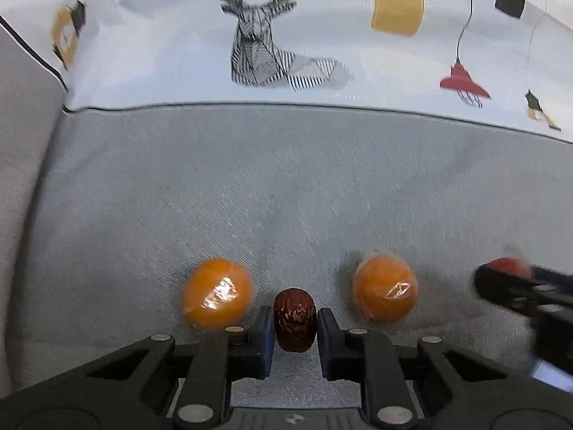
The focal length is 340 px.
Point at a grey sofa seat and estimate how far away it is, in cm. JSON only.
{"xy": [308, 202], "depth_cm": 23.7}
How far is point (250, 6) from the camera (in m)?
0.299
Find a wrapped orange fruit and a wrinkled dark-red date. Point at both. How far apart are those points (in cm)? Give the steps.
Wrapped orange fruit: at (217, 294), depth ≈ 16.7 cm
Wrinkled dark-red date: at (294, 319), depth ≈ 14.1 cm
Offset in the image plane ≈ 4.0 cm
Depth offset = 16.7 − 14.1 = 2.6 cm
Distance = √(offset in the image plane² + depth offset²) = √(4.0² + 2.6²) = 4.8 cm
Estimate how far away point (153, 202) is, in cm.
21.7
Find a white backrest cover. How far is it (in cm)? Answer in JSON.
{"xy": [353, 42], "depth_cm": 32.8}
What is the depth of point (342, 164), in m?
0.261
